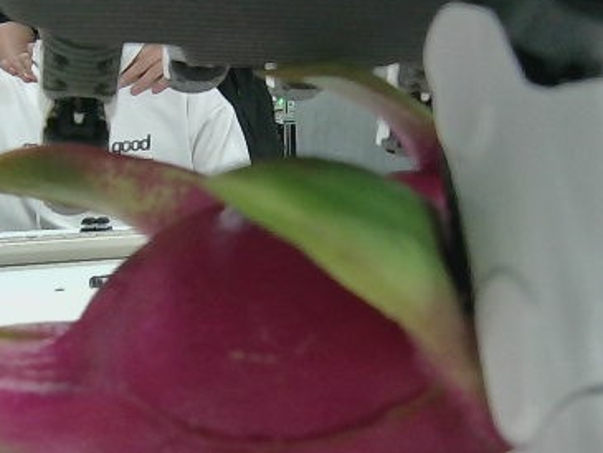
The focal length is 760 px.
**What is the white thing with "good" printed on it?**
A piece of clothing someone is wearing

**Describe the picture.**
A close-up of a pink fruit with green-tipped scales beside pale gripper parts, with someone in white clothing in the background.

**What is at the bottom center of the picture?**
It is a dragon fruit.

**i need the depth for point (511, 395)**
Maybe 7.3 cm.

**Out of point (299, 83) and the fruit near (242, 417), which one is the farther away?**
Point (299, 83), it's more distant.

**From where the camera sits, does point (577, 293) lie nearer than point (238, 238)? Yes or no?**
yes

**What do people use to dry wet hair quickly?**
A hair dryer

